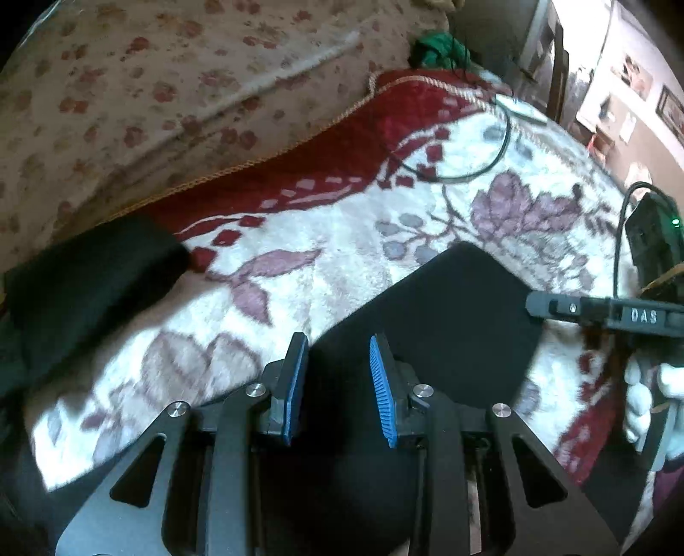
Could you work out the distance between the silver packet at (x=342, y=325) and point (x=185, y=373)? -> No silver packet visible
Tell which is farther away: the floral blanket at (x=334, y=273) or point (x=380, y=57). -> Point (x=380, y=57)
